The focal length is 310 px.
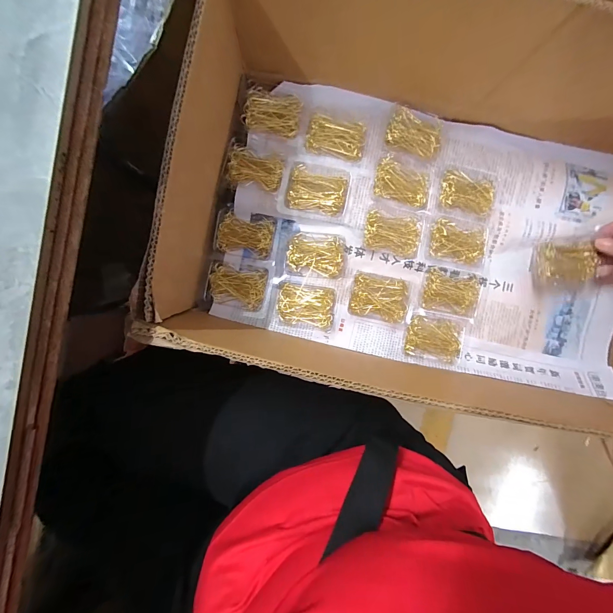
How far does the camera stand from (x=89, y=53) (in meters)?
0.183

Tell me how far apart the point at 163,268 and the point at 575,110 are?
466mm

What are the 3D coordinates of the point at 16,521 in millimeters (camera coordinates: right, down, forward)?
(-190, 141, 207)

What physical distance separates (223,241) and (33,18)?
9.94 inches

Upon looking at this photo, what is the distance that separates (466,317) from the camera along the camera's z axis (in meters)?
0.426

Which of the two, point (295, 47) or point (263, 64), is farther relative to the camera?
point (263, 64)

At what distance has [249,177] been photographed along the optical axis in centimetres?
40.7

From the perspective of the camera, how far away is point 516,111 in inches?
15.18

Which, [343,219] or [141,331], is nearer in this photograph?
[141,331]

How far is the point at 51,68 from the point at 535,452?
4.652 feet

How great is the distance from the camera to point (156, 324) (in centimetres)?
26.6

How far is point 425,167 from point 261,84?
0.774 feet

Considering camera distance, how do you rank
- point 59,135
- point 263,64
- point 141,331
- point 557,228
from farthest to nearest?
1. point 557,228
2. point 263,64
3. point 141,331
4. point 59,135

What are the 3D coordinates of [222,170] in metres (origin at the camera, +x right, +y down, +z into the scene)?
(-0.107, -0.173, 0.401)

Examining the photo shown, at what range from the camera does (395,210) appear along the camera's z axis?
1.355ft

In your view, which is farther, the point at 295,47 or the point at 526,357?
the point at 526,357

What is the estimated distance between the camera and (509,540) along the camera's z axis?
3.451ft

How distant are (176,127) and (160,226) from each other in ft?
0.255

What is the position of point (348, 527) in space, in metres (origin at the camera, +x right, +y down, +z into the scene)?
(0.033, 0.174, 0.249)

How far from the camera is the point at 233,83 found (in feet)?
1.197

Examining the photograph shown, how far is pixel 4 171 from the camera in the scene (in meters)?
0.178

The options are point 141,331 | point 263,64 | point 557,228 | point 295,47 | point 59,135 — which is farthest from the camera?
point 557,228

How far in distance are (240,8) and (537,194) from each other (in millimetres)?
414
